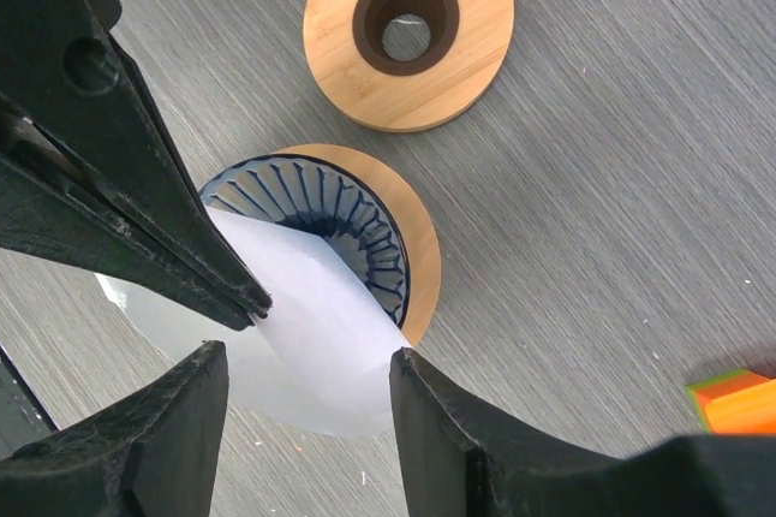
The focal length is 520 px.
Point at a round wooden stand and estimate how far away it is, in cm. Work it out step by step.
Location: (400, 96)
Endpoints: (309, 66), (500, 66)
Span in pixels = 500 - 309 = 191 px
True span: about 11.0 cm
Depth = focal length * true span / span in pixels = 520 * 11.0 / 191 = 29.9 cm
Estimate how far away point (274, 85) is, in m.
0.341
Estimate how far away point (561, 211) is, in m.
0.314
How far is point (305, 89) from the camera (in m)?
0.337
